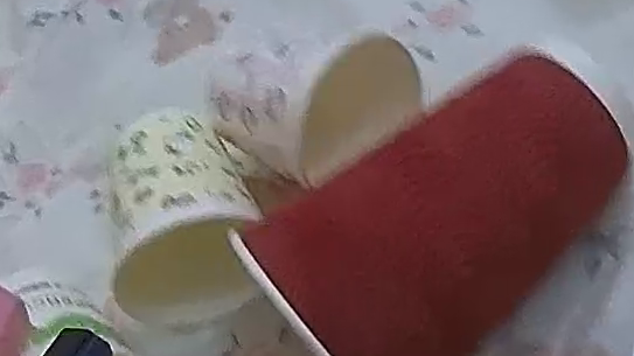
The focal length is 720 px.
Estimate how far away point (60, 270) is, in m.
0.35
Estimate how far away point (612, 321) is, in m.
0.23
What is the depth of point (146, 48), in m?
0.41
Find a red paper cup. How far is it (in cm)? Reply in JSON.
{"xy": [391, 267], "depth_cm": 20.5}
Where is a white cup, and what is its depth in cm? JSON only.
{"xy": [314, 104], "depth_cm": 26.0}
